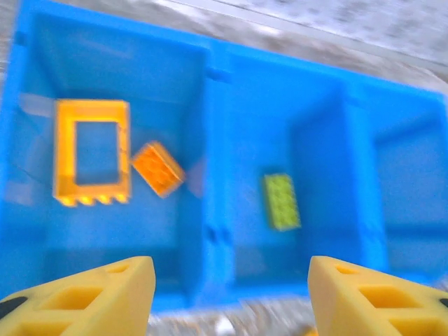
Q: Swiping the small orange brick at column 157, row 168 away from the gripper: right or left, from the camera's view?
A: left
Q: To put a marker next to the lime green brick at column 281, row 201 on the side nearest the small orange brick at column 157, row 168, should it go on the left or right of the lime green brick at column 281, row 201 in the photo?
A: left
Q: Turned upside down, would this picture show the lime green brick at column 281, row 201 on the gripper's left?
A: yes
